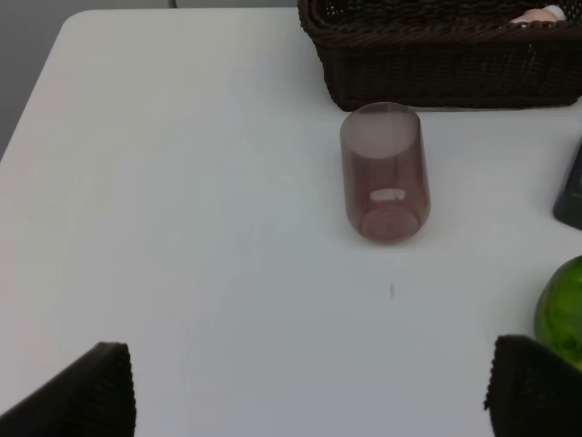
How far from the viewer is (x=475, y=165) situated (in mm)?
474

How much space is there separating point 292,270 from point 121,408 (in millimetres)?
301

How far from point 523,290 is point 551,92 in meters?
0.192

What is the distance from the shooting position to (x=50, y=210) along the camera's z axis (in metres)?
0.452

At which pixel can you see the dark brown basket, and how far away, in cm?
[437, 67], 45.7 cm

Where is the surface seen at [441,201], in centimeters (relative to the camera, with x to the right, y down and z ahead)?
(11.8, -1.7, 44.9)

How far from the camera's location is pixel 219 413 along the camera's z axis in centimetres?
34.7

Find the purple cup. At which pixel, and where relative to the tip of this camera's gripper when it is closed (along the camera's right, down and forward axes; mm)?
(383, 172), offset (60, -66, 273)

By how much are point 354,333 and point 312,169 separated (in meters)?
0.157

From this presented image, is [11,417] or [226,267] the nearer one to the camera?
[11,417]

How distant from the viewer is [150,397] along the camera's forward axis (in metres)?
0.355

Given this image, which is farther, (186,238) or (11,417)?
(186,238)

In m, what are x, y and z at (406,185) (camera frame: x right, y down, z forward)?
(0.079, -0.026, 0.394)

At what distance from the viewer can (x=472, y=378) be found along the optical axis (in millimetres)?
358

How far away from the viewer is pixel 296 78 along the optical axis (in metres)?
0.551

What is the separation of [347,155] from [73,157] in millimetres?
246

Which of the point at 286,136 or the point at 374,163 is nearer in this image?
the point at 374,163

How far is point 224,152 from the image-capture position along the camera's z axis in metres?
0.489

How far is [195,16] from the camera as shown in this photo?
62.1cm
